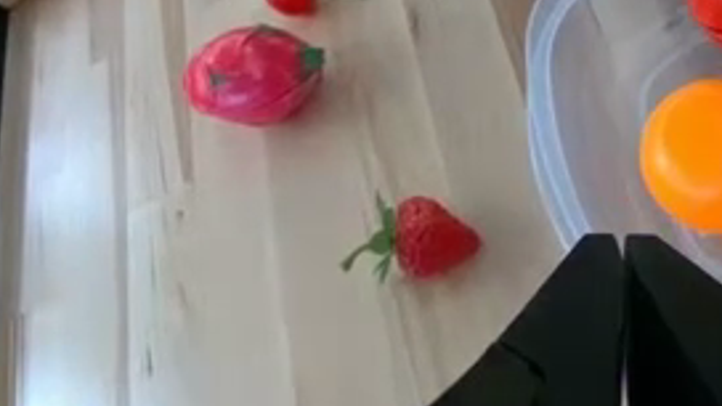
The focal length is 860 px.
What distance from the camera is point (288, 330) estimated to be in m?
0.39

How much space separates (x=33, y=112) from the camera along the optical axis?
1.837ft

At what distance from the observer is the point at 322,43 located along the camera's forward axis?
446 mm

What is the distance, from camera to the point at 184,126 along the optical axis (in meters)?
0.48

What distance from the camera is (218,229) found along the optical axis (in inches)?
17.18

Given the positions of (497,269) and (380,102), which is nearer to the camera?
(497,269)

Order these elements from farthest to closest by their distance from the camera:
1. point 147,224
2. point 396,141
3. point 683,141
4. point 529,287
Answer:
point 147,224 → point 396,141 → point 529,287 → point 683,141

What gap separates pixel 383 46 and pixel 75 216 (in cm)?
19.3

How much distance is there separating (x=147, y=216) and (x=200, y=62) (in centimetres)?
8.9

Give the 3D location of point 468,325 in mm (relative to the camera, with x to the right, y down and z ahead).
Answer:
(43, 48, 341)

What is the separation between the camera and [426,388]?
34.1 cm

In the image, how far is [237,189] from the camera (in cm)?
44.0

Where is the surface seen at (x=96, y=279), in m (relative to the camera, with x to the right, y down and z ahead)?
(-0.126, 0.037, 0.469)

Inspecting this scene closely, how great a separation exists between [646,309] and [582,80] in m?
0.28

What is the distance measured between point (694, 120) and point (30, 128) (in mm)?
412

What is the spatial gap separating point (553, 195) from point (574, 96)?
0.04 metres

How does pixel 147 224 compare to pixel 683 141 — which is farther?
pixel 147 224

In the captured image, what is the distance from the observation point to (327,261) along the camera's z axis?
15.42 inches

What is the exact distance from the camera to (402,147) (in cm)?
39.3

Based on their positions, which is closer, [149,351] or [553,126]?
[553,126]

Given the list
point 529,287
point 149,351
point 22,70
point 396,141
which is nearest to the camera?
point 529,287

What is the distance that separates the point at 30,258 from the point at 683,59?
0.36 m

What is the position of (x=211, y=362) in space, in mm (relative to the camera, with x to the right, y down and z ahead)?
(-62, 69, 408)
